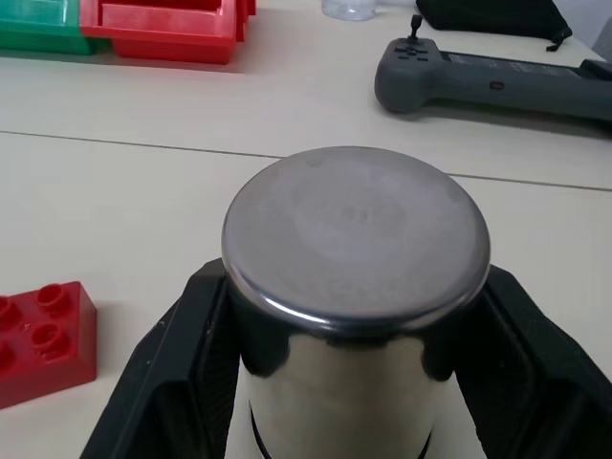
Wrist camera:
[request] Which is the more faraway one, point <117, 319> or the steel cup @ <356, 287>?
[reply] Point <117, 319>.
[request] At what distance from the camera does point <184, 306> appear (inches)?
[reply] 3 in.
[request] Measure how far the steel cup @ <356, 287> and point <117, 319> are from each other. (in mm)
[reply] 116 mm.
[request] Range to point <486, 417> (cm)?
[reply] 7 cm.
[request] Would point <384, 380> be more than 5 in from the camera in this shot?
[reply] Nope.
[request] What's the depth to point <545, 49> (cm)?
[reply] 44 cm.
